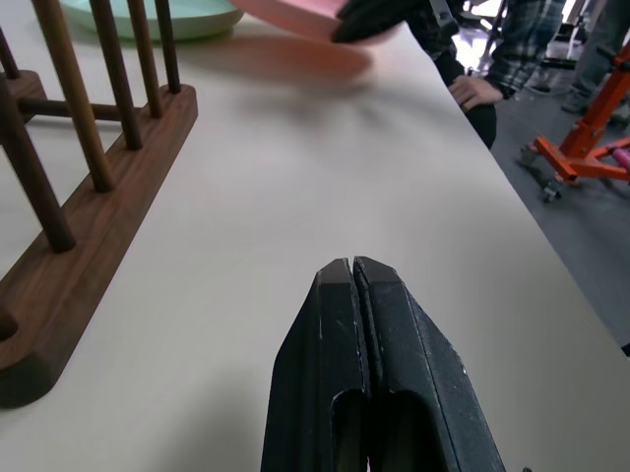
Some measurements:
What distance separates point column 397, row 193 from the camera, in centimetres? 21.9 cm
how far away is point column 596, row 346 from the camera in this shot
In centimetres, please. 15.3 cm
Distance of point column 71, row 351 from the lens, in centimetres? 12.6 cm
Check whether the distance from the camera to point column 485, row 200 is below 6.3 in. nope
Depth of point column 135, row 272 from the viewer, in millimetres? 158 mm
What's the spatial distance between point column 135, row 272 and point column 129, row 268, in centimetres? 0.3 cm
